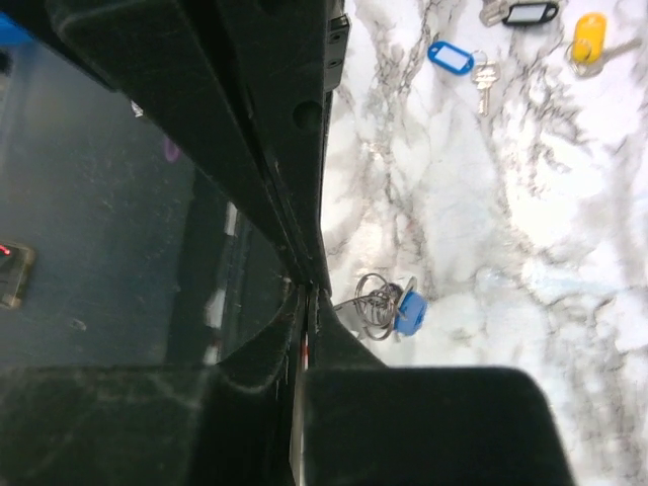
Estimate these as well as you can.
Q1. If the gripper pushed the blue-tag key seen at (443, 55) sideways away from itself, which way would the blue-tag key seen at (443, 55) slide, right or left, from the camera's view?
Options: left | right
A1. right

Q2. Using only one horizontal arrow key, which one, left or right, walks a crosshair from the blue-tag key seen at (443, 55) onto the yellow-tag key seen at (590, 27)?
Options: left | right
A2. right

